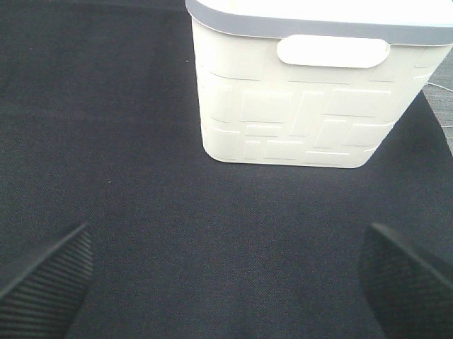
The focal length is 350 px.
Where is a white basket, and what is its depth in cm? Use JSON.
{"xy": [312, 105], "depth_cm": 33.8}
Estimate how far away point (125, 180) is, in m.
0.40
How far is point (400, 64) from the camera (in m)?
0.30
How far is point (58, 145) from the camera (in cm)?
42.1
